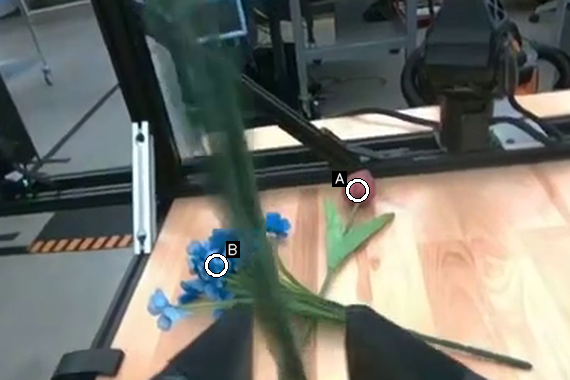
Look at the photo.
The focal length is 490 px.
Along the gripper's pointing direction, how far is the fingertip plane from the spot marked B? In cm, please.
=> Roughly 29.3 centimeters.
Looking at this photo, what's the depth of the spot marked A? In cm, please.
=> Roughly 52.3 centimeters.
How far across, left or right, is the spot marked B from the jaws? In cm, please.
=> Left 4.5 centimeters.
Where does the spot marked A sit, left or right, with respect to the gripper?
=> Right.
